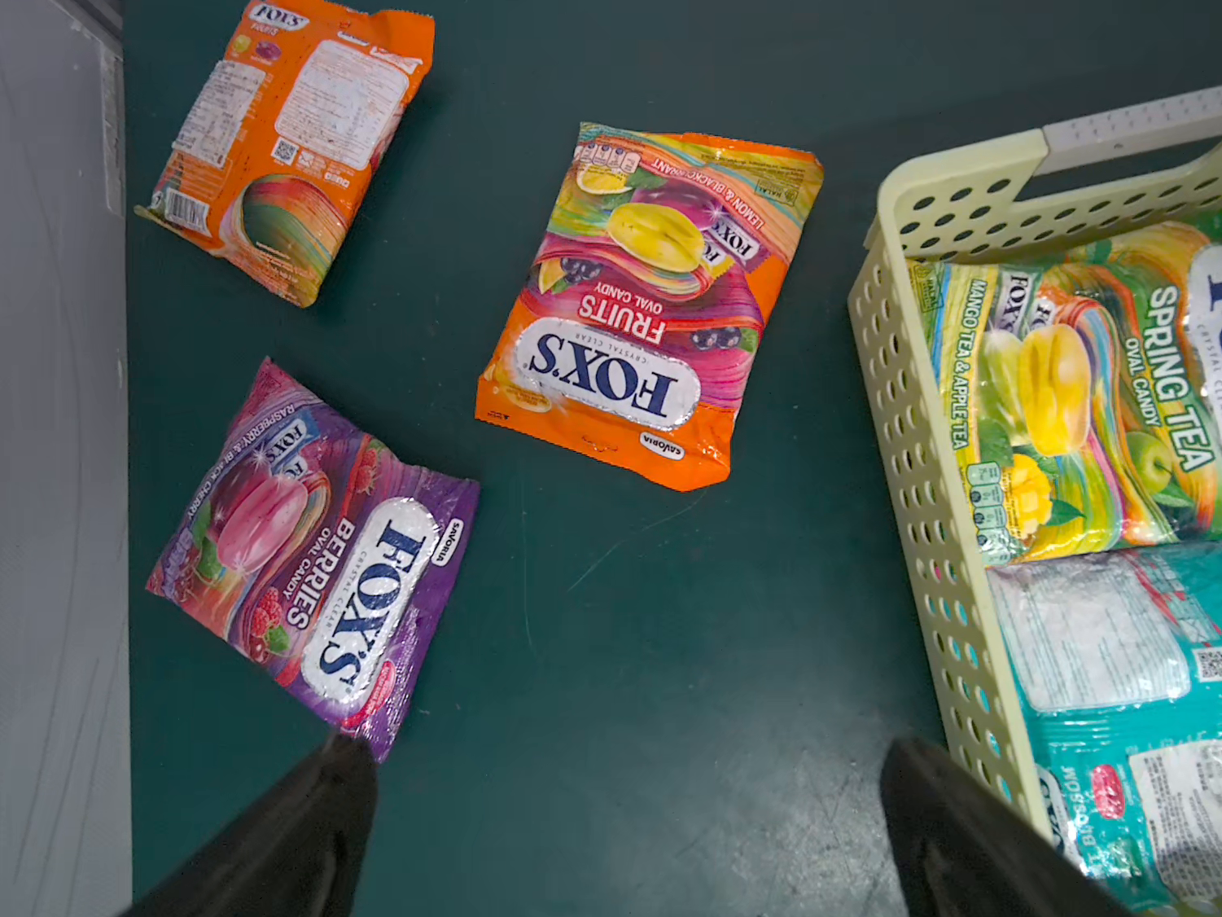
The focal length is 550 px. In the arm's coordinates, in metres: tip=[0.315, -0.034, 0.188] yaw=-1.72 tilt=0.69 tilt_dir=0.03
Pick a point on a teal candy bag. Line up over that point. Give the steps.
Teal candy bag: at (1219, 721)
Spot straight below the gripper: (683, 650)
Offset right in the picture ~ 0.198 m
Offset up in the picture ~ -0.018 m
Picture right, in the arm's axes = (cos(yaw), sin(yaw)) = (cos(-1.72), sin(-1.72)) = (-0.149, -0.989)
Picture up, in the arm's axes = (-sin(yaw), cos(yaw)) = (0.989, -0.149)
Move = offset right * picture right + offset up * picture up = 0.198 * (-0.149, -0.989) + (-0.018) * (0.989, -0.149) = (-0.047, -0.193) m
New position = tip + move = (0.315, -0.034) + (-0.047, -0.193) = (0.268, -0.227) m
Distance to move = sqrt((-0.047)**2 + (-0.193)**2) = 0.199 m
Lined up before the move (within 0.02 m)? 0.199 >= 0.02, so no
